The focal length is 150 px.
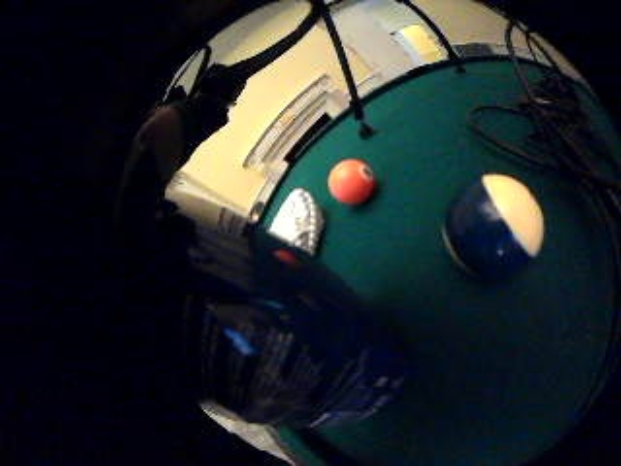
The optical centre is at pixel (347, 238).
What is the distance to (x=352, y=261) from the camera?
6.56 inches

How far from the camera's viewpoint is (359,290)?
142 millimetres

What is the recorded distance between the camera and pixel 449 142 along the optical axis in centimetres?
13.6

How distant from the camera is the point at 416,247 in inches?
4.77

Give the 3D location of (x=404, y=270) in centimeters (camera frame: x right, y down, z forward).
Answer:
(4.9, 2.8, 12.0)

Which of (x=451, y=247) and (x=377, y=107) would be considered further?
(x=377, y=107)

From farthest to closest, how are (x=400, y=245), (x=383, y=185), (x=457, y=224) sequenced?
(x=383, y=185) > (x=400, y=245) > (x=457, y=224)

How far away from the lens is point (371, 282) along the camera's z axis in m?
0.14

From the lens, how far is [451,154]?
128mm

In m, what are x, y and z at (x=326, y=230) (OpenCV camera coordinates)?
(-0.033, -0.013, 0.232)

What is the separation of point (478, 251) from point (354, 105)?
0.36 meters

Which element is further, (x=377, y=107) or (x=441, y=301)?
(x=377, y=107)

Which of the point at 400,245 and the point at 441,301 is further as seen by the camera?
the point at 400,245

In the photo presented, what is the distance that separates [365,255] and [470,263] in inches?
4.16

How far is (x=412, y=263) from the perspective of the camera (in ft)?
0.39

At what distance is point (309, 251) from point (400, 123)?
0.985ft

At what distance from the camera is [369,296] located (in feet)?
0.43

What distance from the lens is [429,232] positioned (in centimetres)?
11.7

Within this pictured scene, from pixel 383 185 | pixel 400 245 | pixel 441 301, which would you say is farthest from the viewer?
pixel 383 185

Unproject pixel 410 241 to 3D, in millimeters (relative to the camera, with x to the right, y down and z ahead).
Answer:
(57, 3, 127)

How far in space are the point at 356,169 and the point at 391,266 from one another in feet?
0.37

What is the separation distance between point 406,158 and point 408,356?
0.22 m

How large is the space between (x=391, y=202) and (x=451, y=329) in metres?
0.14
